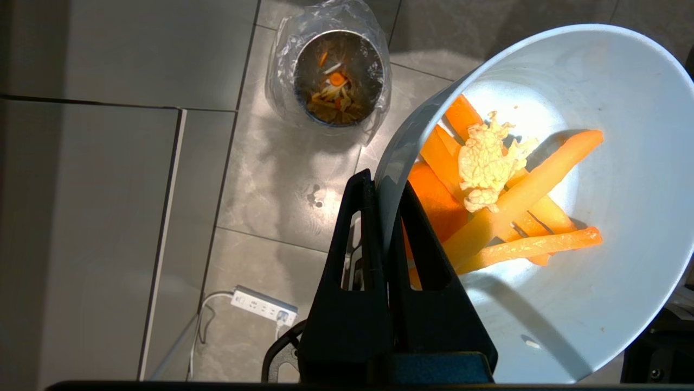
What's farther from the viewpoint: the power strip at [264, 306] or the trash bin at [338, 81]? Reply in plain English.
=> It's the power strip.
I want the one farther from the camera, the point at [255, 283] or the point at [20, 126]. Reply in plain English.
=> Farther: the point at [255, 283]
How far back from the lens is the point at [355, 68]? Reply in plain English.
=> It's roughly 74.8 centimeters from the lens.
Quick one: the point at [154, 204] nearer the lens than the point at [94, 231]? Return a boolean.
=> false
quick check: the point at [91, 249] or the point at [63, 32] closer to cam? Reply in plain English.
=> Pretty sure it's the point at [63, 32].
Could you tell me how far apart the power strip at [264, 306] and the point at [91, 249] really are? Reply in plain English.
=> Approximately 74.5 centimeters.
